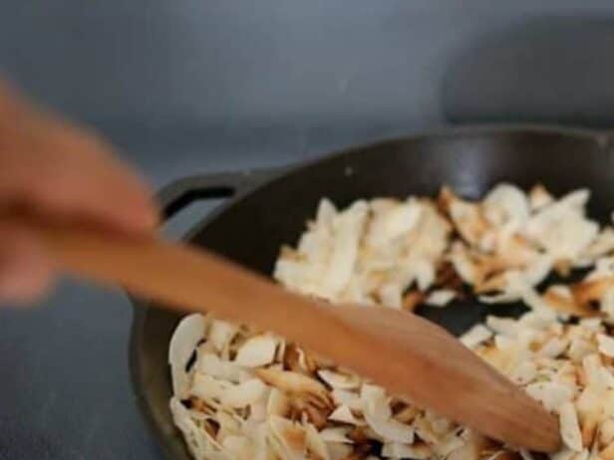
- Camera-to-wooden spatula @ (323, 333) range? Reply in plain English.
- Approximately 0.72 metres.
